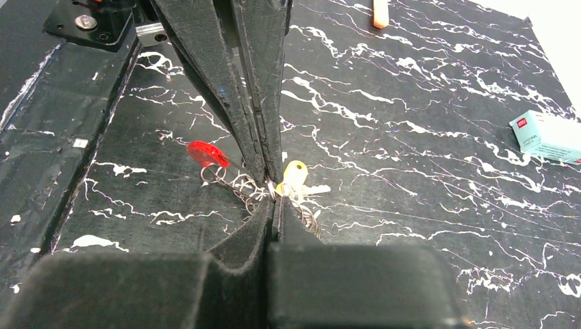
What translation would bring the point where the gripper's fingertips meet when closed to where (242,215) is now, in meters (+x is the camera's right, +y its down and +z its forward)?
(-0.036, 0.026, 0.119)

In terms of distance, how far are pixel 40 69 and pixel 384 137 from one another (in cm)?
36.6

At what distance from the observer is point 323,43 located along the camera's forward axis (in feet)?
1.36

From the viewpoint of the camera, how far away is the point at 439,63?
0.47m

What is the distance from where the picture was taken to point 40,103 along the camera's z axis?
10.46 inches

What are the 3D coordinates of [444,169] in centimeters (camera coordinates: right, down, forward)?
(19.1, 0.3, 36.7)

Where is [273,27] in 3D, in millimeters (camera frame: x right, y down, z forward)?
(-6, -50, 105)

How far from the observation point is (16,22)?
0.967ft

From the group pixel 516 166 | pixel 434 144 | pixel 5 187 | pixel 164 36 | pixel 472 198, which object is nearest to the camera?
pixel 164 36

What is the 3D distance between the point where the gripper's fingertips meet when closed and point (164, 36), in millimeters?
102

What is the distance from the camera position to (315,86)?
1.217 feet

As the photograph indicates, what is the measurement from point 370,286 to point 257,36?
3.82 inches

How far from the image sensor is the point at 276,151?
130 mm

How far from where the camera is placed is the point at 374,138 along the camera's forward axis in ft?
1.18

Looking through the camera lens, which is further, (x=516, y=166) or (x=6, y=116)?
(x=516, y=166)

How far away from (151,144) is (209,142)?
0.05 meters

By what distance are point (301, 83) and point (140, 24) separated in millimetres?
242

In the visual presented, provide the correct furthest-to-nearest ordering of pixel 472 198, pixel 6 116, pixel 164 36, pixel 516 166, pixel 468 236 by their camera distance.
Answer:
pixel 516 166 > pixel 472 198 > pixel 468 236 > pixel 6 116 > pixel 164 36

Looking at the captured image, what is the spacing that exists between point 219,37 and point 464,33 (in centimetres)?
59.7

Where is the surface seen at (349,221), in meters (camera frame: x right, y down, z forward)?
(0.059, 0.053, 0.297)

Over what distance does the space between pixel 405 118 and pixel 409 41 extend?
17.1cm

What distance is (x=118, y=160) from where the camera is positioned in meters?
0.26

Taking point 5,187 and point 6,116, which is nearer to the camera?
point 5,187

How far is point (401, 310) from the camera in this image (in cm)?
3.0

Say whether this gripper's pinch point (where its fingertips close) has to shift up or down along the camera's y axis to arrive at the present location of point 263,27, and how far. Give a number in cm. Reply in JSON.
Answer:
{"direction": "up", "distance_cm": 6.7}

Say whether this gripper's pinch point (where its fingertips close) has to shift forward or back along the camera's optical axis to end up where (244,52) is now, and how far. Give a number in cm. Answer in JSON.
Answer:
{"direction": "back", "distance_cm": 4.2}

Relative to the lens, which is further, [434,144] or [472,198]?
[434,144]
